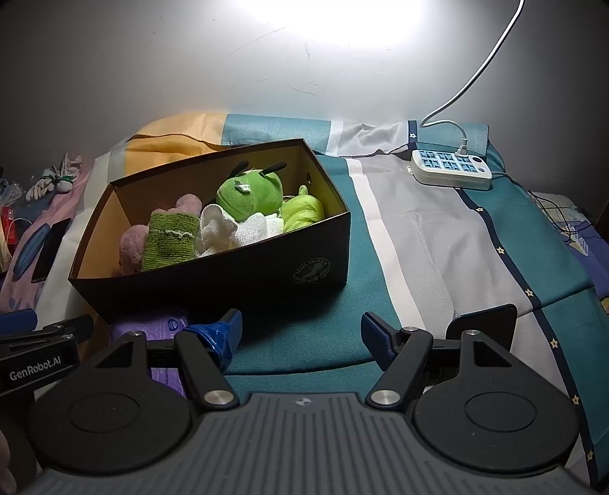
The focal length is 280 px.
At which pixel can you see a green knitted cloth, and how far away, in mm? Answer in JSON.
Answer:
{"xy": [168, 240], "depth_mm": 283}

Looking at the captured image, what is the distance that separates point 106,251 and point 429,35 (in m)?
0.742

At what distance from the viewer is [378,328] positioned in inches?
4.39

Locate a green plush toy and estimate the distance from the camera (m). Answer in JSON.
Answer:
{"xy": [249, 194], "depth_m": 0.335}

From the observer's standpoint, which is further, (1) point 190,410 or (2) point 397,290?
(2) point 397,290

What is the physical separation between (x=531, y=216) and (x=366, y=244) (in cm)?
35.7

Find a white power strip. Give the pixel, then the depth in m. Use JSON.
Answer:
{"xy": [451, 169], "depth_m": 0.481}

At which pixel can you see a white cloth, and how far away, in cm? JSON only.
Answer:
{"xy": [244, 228], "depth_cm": 31.3}

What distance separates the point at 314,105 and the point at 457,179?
0.346 metres

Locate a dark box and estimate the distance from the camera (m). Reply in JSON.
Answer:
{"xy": [228, 281], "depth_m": 0.274}

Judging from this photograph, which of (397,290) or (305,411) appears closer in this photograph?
(305,411)

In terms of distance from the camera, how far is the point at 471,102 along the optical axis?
55.8 centimetres

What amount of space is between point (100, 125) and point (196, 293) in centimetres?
63.5

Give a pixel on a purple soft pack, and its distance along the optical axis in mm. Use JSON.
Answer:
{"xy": [152, 327], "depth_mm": 246}

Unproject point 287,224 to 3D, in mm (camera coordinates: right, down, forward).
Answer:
(-22, -27, 362)

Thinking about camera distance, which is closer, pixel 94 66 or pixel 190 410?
pixel 190 410

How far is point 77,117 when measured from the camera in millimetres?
526

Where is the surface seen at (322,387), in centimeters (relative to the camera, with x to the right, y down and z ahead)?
(1.8, 14.1, 26.0)

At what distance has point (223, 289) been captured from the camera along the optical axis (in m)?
0.279

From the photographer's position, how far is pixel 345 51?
0.499m

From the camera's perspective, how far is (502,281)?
1.083ft

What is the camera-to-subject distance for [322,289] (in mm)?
341

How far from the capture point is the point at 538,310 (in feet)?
0.941
